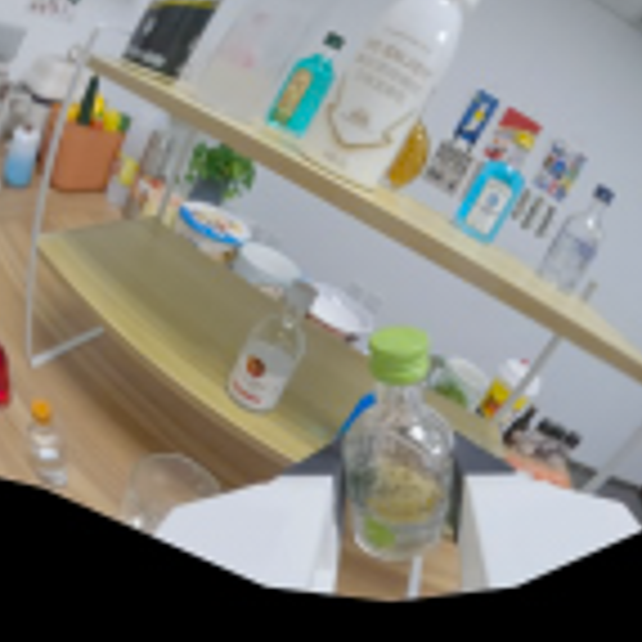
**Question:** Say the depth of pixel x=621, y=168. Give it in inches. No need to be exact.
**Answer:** Around 59 inches.

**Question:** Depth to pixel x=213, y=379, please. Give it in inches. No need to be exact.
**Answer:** It's roughly 11 inches from the lens.

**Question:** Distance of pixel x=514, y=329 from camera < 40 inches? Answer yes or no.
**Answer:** No.

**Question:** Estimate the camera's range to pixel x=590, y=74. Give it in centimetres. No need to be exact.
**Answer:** It's about 138 centimetres away.

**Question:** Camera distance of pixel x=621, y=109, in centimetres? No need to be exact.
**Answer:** It's roughly 138 centimetres from the lens.

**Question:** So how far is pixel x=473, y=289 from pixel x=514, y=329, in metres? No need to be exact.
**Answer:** approx 0.33 metres

